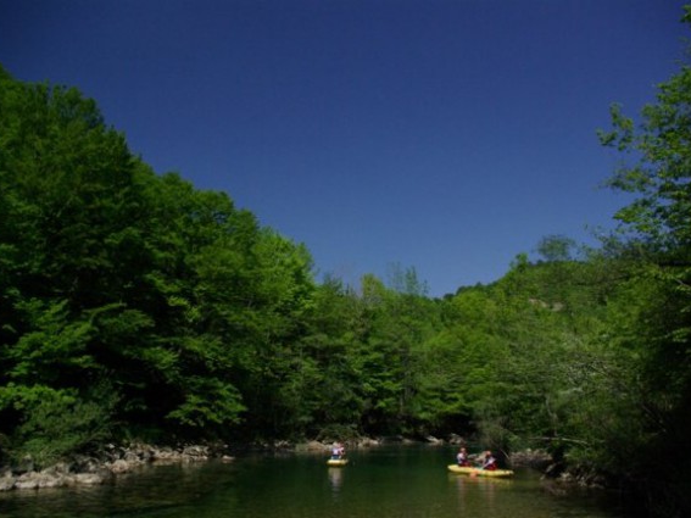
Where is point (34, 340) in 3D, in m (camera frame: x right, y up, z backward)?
(-12.04, -3.16, -24.68)

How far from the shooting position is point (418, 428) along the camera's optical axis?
209 ft

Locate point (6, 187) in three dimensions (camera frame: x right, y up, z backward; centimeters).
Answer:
(-1369, 291, -2575)

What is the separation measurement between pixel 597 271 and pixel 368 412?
45497mm

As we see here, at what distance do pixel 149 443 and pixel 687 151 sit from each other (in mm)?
29367

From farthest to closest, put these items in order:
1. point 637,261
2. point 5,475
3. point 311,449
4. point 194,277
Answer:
1. point 311,449
2. point 194,277
3. point 5,475
4. point 637,261

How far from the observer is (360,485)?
26697 mm

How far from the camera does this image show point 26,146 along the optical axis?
2956 cm

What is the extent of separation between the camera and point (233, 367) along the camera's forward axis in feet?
132

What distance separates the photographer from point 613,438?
20439 mm

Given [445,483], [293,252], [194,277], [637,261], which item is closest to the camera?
[637,261]

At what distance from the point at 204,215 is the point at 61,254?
14.0 m

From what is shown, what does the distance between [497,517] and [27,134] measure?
86.7ft

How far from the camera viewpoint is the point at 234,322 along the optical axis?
129 feet

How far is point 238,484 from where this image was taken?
25.5 meters

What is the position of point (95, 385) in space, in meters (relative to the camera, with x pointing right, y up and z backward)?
(-10.90, -5.53, -27.76)

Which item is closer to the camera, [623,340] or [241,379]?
[623,340]

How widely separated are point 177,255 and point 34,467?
55.8 feet

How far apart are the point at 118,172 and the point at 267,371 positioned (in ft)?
65.6

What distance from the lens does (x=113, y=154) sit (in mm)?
31113

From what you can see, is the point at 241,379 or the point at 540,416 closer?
the point at 540,416

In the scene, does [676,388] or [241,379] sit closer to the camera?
[676,388]

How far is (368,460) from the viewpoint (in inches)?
1575
